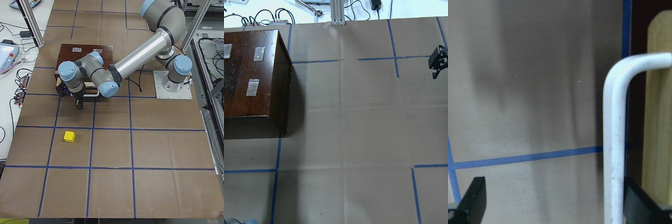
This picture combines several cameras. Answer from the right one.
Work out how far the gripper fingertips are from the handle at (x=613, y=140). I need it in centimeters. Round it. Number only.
5
